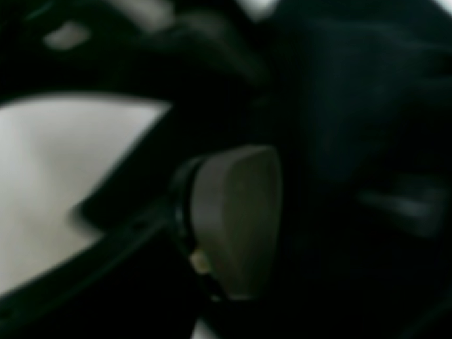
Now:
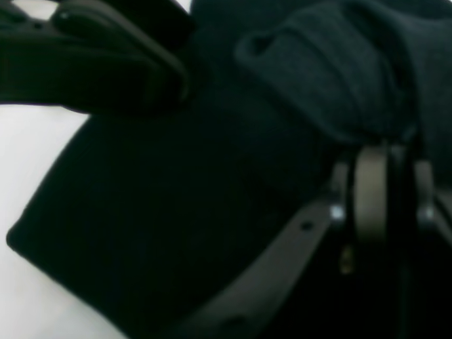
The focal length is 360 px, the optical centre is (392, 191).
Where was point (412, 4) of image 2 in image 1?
[445, 42]
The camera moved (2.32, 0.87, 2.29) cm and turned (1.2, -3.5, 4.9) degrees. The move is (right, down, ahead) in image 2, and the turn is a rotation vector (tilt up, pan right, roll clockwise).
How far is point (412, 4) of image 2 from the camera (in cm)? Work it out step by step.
Same point in image 1: (445, 42)
Lens distortion: small
Without the rotation = (445, 42) rotated by (-1.2, 3.5, -4.9) degrees = (454, 44)
Shift in x = 454 - 412 = 42 px
Pixels from centre = 454 - 392 = 62 px
Depth = (focal length * move right - pixels from centre * move ahead) / shift = (360 * 2.32 - 62 * 2.29) / 42 = (835.2 - 141.98) / 42 = 693.22 / 42 = 16.5 cm
